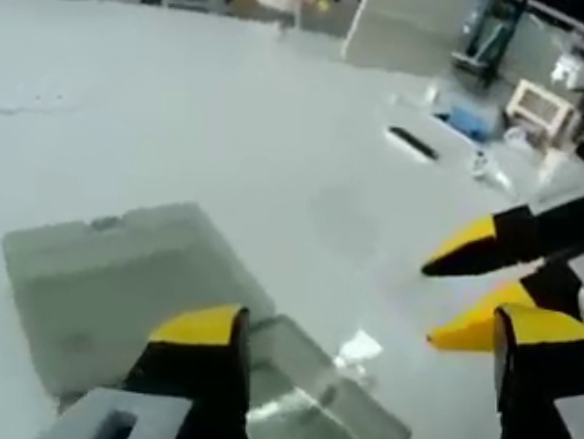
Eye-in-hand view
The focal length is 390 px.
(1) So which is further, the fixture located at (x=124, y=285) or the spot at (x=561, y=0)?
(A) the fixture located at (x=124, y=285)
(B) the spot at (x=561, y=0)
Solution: (B)
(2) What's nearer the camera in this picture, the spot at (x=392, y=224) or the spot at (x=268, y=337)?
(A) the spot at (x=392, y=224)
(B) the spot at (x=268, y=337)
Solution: (B)
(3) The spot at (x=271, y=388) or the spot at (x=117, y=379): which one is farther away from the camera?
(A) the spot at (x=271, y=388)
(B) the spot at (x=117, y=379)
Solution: (A)
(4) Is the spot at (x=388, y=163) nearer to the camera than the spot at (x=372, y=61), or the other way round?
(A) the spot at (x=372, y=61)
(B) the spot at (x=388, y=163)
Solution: (B)
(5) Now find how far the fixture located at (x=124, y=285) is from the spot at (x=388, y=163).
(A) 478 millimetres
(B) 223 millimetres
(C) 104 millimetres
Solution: (A)
